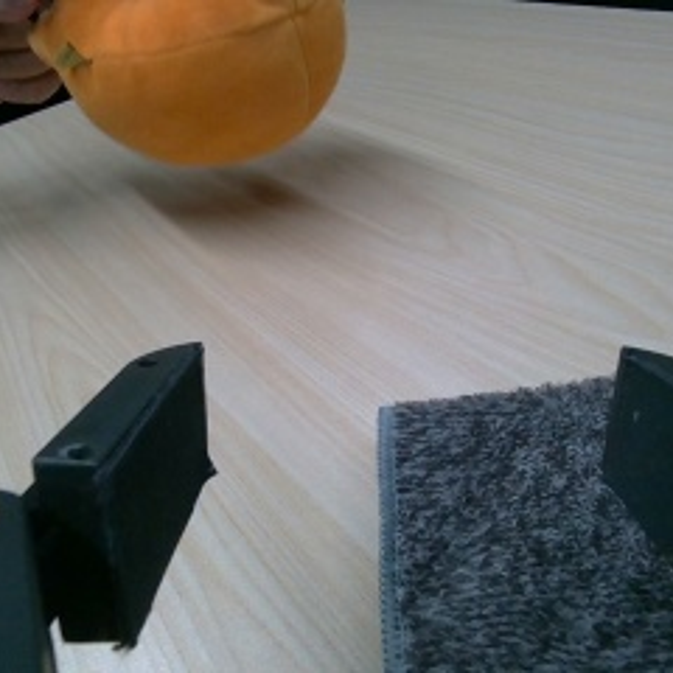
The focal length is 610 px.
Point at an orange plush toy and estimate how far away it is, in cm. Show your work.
Location: (200, 77)
Endpoints: (65, 82), (335, 82)
Span in pixels = 335 - 65 = 270 px
Physical span ≈ 12.7 cm
Distance from the camera = focal length * physical span / span in pixels = 610 * 12.7 / 270 = 28.7 cm
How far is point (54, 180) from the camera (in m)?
0.440
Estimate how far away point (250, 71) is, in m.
0.271
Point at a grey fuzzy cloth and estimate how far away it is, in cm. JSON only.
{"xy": [528, 581], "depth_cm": 14.2}
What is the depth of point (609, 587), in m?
0.137
